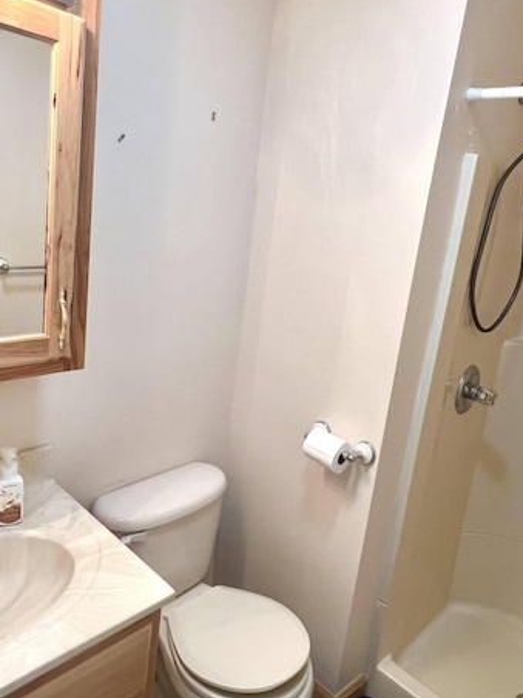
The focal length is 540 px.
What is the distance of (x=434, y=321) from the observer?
153 centimetres

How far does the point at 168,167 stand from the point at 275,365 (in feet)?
2.24

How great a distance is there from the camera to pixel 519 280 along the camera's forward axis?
5.60ft

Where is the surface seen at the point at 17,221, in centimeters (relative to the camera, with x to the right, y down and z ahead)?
(-51, -27, 111)

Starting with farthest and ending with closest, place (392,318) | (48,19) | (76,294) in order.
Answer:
(392,318) → (76,294) → (48,19)

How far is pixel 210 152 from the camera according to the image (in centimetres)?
152

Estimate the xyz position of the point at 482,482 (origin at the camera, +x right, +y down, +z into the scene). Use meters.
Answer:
(0.85, 0.51, 2.15)

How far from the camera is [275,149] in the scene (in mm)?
1621

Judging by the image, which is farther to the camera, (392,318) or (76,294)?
(392,318)

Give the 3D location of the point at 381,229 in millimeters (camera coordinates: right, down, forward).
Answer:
(316, -319, 1430)

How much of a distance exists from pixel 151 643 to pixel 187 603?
0.46 metres

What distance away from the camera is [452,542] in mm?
2137

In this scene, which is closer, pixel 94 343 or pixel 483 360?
pixel 94 343

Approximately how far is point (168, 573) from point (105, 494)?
0.29 m

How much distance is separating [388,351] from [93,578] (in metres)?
0.89

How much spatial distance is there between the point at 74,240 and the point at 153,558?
0.89 m

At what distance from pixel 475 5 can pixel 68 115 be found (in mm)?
960

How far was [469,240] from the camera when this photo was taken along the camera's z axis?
1503 mm

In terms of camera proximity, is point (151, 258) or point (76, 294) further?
point (151, 258)

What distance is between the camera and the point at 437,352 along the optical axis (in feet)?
5.05

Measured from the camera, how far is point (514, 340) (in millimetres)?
2057

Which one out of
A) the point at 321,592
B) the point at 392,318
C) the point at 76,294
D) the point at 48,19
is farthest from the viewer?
the point at 321,592

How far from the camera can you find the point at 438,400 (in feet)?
5.35
